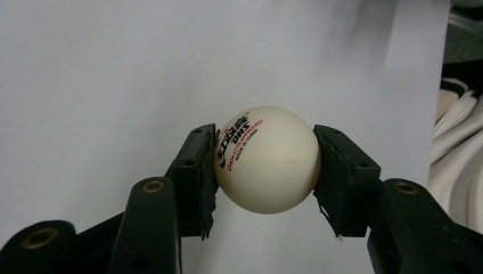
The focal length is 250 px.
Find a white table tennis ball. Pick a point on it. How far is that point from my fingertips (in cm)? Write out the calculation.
Where the fingertips would meet: at (262, 153), depth ≈ 11.4 cm
White table tennis ball: at (267, 152), depth ≈ 7.1 cm
Ahead = object depth − fingertip depth = 7.1 − 11.4 = -4.3 cm
Right of the fingertips ≈ -0.2 cm
Down from the fingertips ≈ -0.3 cm
Straight-line distance = √(ahead² + right² + down²) = √((-4.3)² + (-0.2)² + (-0.3)²) = 4.3 cm
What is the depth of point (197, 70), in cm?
22.9
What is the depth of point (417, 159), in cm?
22.2
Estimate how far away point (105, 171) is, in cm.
19.9
